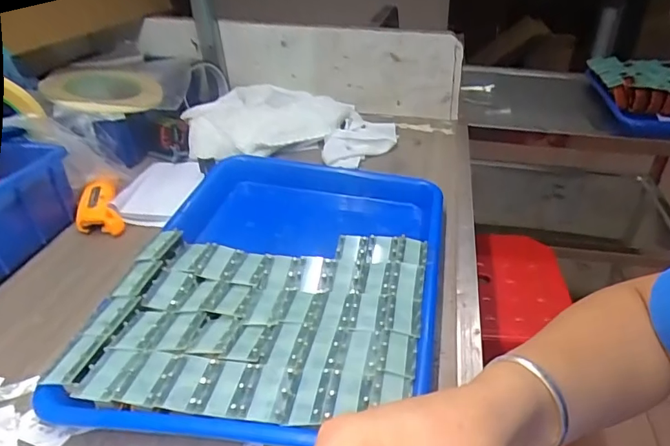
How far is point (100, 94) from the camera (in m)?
0.537
